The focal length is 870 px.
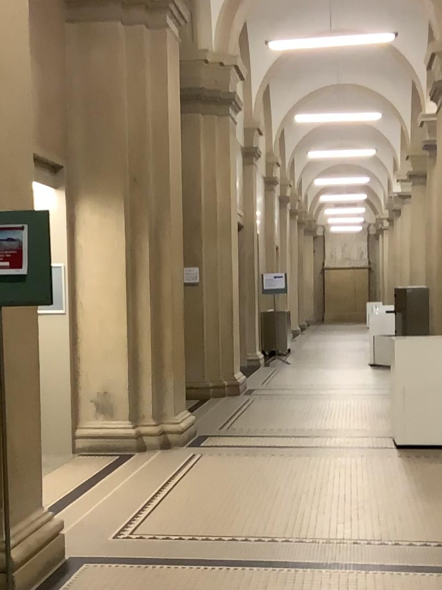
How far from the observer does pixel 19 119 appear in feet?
14.5

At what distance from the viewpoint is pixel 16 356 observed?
4.25m

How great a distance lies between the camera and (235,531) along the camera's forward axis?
16.1ft

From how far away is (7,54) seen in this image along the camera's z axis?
4322mm

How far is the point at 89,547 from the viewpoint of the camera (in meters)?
4.73

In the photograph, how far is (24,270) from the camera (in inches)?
146

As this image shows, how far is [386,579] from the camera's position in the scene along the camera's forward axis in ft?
13.7

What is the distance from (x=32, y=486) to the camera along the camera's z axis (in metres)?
4.15
